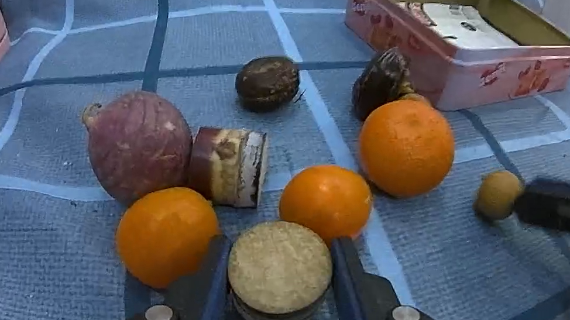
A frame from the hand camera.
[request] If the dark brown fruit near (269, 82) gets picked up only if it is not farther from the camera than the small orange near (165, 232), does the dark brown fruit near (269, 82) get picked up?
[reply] No.
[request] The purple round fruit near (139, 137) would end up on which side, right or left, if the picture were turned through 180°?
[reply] Right.
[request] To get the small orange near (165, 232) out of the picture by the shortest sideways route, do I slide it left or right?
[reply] Left.
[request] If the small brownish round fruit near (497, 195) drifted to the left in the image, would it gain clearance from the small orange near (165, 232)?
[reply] No.
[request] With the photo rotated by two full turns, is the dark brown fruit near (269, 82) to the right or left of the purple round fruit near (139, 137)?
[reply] Right.
